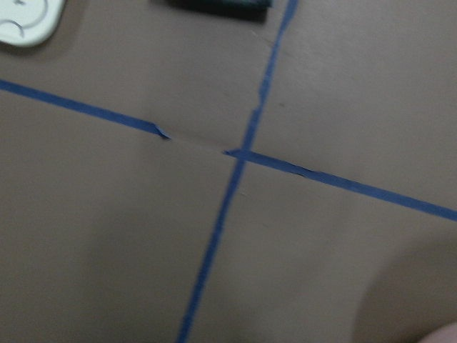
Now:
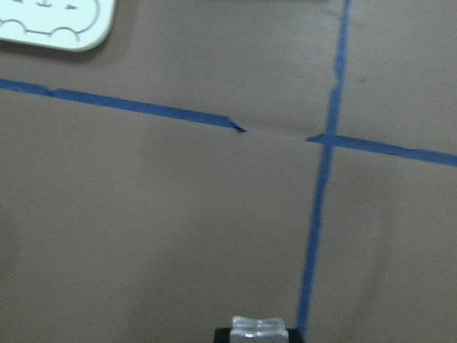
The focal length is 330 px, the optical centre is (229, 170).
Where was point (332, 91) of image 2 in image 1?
[253, 111]
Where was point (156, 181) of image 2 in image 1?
[82, 176]
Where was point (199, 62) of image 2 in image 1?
[134, 70]
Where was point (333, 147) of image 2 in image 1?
[246, 162]
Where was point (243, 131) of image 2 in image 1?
[167, 138]
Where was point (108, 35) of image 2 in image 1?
[53, 34]
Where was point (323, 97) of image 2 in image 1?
[243, 116]
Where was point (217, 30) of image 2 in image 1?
[154, 42]
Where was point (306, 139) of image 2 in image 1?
[223, 152]
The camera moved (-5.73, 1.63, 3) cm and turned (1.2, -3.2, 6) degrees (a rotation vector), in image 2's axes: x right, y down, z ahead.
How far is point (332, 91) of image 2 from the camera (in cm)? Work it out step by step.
In image 1: (253, 111)
Lens distortion: small
With the camera's turn undone = (253, 111) rotated by (-1.2, 3.2, -6) degrees = (266, 115)
Parallax in x = 266 - 332 = -66 px
Pixels from centre = 266 - 229 = 37 px
Depth = (focal length × move right - pixels from centre × move ahead) / parallax = (330 × (-5.73) - 37 × 3) / (-66) = (-1890.9 - 111) / (-66) = -2001.9 / (-66) = 30.3 cm
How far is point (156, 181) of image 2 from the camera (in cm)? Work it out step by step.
In image 1: (82, 176)
Lens distortion: small
With the camera's turn undone = (82, 176) rotated by (-1.2, 3.2, -6) degrees = (105, 197)
Parallax in x = 105 - 156 = -51 px
Pixels from centre = 105 - 229 = -124 px
Depth = (focal length × move right - pixels from centre × move ahead) / parallax = (330 × (-5.73) - (-124) × 3) / (-51) = (-1890.9 - (-372)) / (-51) = -1518.9 / (-51) = 29.8 cm
